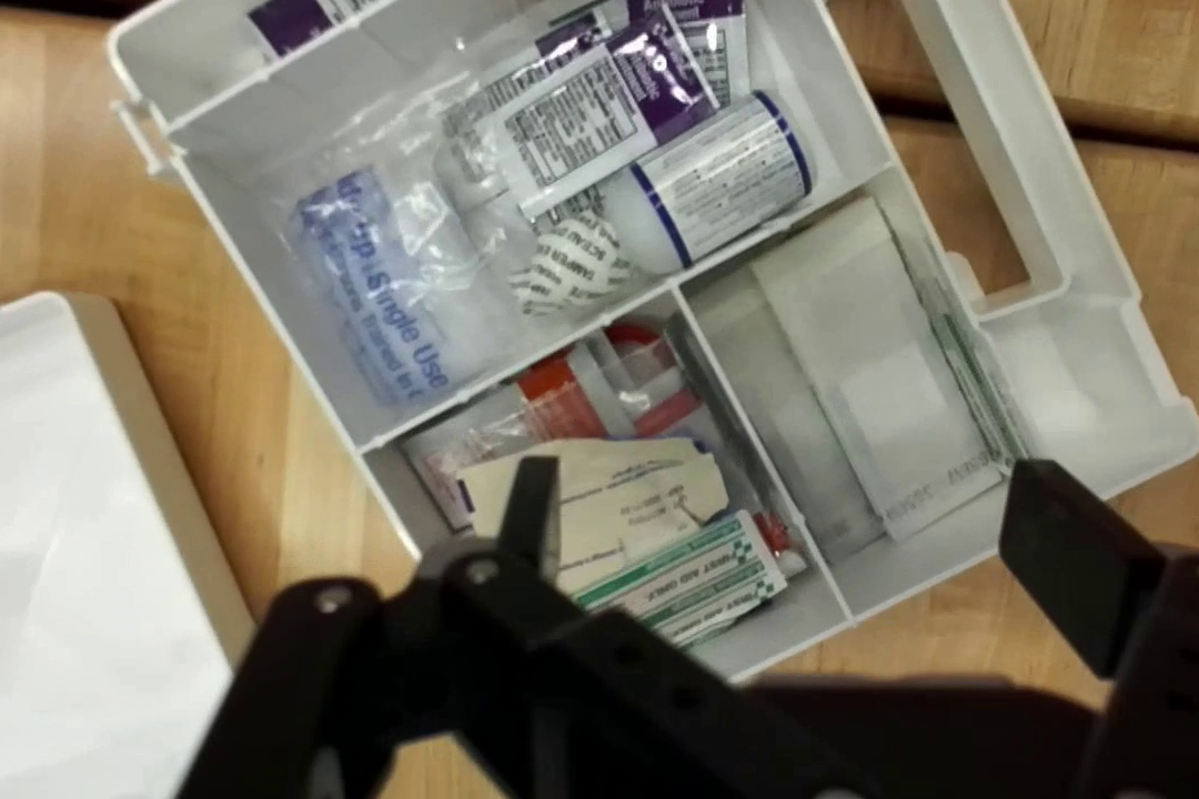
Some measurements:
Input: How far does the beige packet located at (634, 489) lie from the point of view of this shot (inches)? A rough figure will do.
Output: Roughly 9 in from the viewpoint.
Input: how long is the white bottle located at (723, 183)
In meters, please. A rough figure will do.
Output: About 0.05 m, I think.
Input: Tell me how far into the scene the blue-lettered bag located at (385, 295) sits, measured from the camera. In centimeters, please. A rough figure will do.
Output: Estimated at 23 cm.
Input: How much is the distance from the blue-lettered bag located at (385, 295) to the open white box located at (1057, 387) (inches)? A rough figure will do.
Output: Roughly 8 in.
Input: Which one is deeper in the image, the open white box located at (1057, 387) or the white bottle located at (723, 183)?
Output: The more distant is the open white box.
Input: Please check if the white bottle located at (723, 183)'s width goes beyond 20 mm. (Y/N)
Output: Y.
